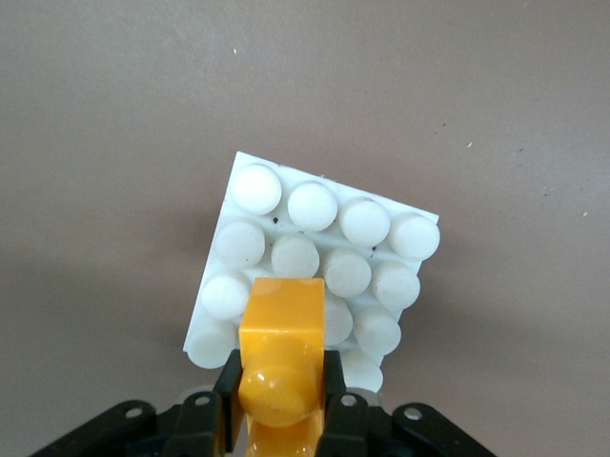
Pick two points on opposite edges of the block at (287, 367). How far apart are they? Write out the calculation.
Actual span ≈ 2.9 cm
Edge pixels: (242, 367), (323, 367)
Span in the image = 323 − 242 = 81 px
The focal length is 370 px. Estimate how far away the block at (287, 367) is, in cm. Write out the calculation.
Distance = focal length × actual span / span in the image = 370 × 2.9 / 81 = 13.2 cm
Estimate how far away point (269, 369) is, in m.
0.12
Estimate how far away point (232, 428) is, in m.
0.13
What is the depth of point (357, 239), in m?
0.21
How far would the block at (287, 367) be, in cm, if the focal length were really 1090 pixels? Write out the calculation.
Distance = focal length × actual span / span in the image = 1090 × 2.9 / 81 = 39.0 cm
